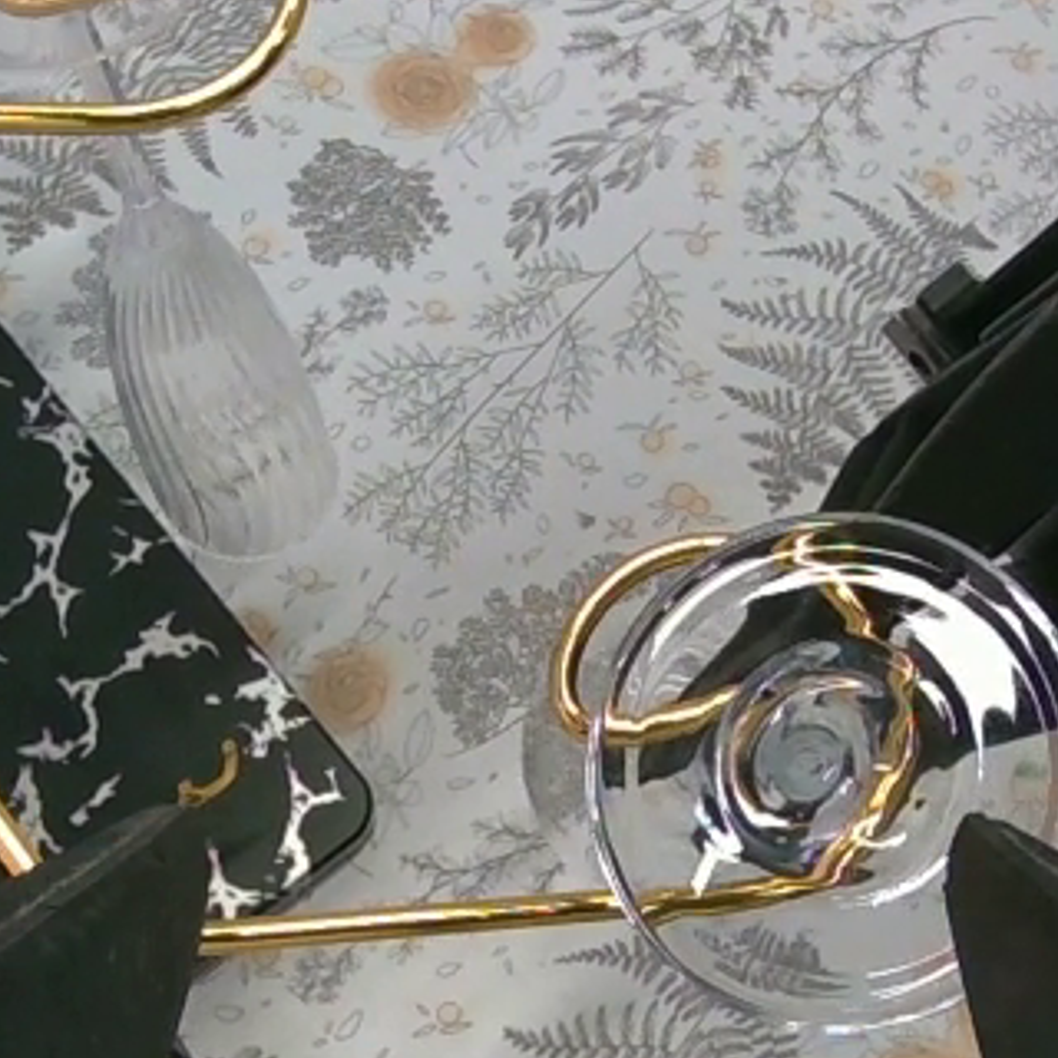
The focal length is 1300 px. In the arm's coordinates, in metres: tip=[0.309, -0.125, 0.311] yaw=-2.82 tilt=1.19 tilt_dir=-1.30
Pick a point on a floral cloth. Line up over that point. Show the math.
Floral cloth: pixel (590, 183)
Going straight down, the gripper lands at: (489, 1017)
Error right in the image ≈ 0.031 m
Error up in the image ≈ 0.321 m
Image right, in the arm's axes = (cos(yaw), sin(yaw)) = (cos(-2.82), sin(-2.82)) = (-0.949, -0.316)
Image up, in the arm's axes = (-sin(yaw), cos(yaw)) = (0.316, -0.949)
Move = error right × image right + error up × image up = 0.031 × (-0.949, -0.316) + 0.321 × (0.316, -0.949) = (0.072, -0.314) m
Target = tip + move = (0.309, -0.125) + (0.072, -0.314) = (0.381, -0.439) m
Length of the move = √(0.072² + (-0.314)²) = 0.322 m
Lined up before moving (within 0.02 m)? 0.322 ≥ 0.02, so no
